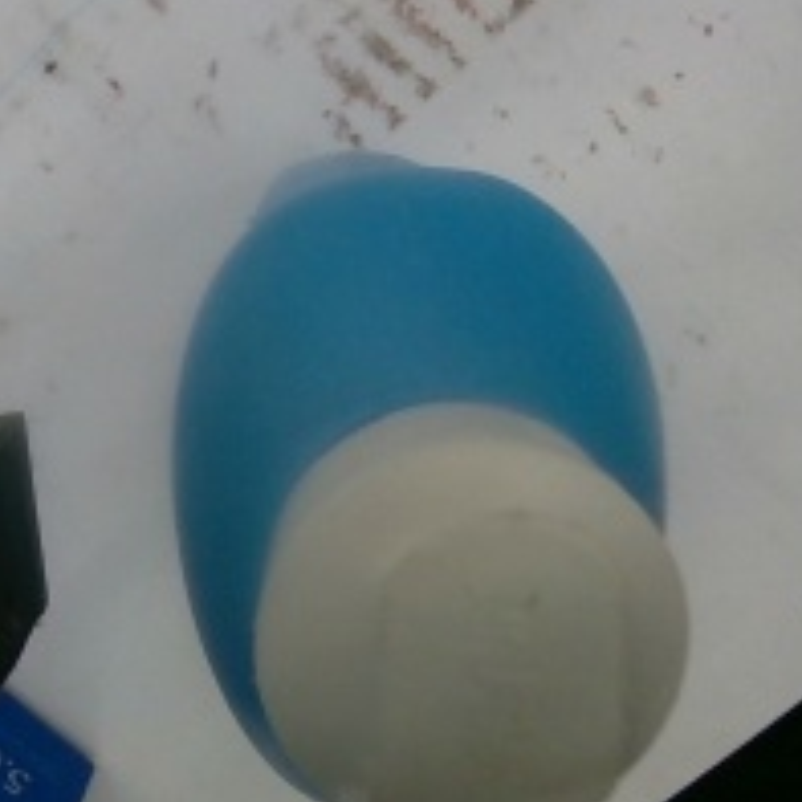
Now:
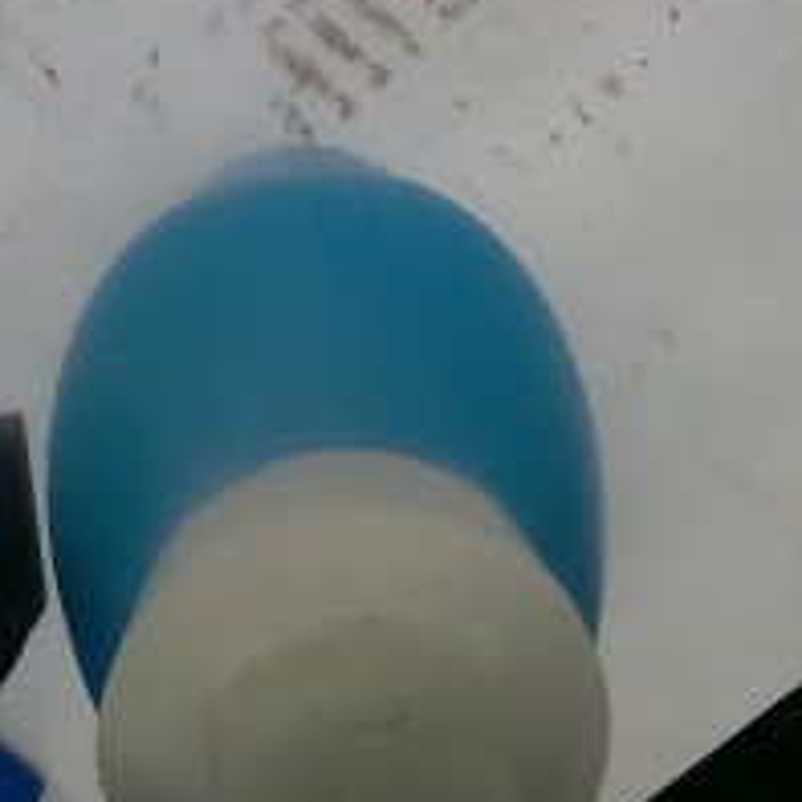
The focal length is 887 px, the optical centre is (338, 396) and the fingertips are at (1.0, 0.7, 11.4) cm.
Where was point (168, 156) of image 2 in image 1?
[225, 163]
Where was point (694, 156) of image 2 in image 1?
[726, 165]
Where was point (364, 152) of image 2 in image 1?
[414, 158]
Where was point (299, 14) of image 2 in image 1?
[350, 29]
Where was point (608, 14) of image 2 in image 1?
[645, 29]
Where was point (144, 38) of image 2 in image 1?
[203, 52]
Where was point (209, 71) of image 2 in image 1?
[264, 83]
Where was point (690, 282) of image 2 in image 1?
[721, 286]
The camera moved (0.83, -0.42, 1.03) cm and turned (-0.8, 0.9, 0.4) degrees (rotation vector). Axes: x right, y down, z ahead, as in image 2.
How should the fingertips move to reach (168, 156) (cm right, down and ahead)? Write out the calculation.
In image 1: (225, 163)
Lens distortion: small
With the camera's turn undone = (225, 163) rotated by (0.8, -0.9, -0.4) degrees = (209, 150)
Disparity in x = 209 - 168 = 41 px
Pixels from centre = 209 - 338 = -129 px
Depth = (focal length * move right - pixels from centre * move ahead) / disparity = (887 * 0.83 - (-129) * 1.03) / 41 = (736.21 - (-132.87)) / 41 = 869.08 / 41 = 21.2 cm
Right of the camera = (x - centre x) * depth / focal length = (168 - 338) * 21.2 / 887 = -4.1 cm
Down from the camera = (y - centre y) * depth / focal length = (156 - 396) * 21.2 / 887 = -5.7 cm
From the fingertips = (right, down, depth) - fingertips = (-4.1, -5.7, 21.2) - (1.0, 0.7, 11.4) = (-5.1, -6.4, 9.8) cm
Between the fingers? no
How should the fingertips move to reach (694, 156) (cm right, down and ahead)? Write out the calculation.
In image 1: (726, 165)
Lens distortion: small
With the camera's turn undone = (726, 165) rotated by (0.8, -0.9, -0.4) degrees = (709, 151)
Disparity in x = 709 - 694 = 15 px
Pixels from centre = 709 - 338 = 371 px
Depth = (focal length * move right - pixels from centre * move ahead) / disparity = (887 * 0.83 - 371 * 1.03) / 15 = (736.21 - 382.13) / 15 = 354.08 / 15 = 23.6 cm
Right of the camera = (x - centre x) * depth / focal length = (694 - 338) * 23.6 / 887 = 9.5 cm
Down from the camera = (y - centre y) * depth / focal length = (156 - 396) * 23.6 / 887 = -6.4 cm
From the fingertips = (right, down, depth) - fingertips = (9.5, -6.4, 23.6) - (1.0, 0.7, 11.4) = (8.5, -7.1, 12.2) cm
Between the fingers? no
